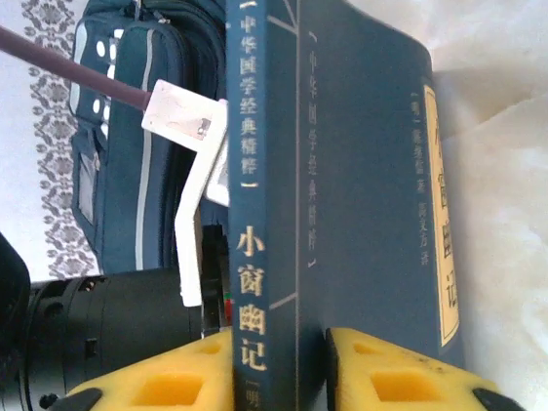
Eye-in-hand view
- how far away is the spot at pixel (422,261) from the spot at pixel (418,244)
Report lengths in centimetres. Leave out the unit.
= 0.6
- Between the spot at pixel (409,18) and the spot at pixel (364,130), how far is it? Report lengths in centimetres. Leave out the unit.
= 9.1
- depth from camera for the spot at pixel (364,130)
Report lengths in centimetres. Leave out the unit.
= 11.0
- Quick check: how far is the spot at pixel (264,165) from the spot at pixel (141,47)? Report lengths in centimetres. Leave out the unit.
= 25.0
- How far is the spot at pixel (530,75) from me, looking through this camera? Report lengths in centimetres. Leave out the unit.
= 13.1
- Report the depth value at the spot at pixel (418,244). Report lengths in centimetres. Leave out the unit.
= 13.3
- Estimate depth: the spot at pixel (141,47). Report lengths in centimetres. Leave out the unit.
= 27.4
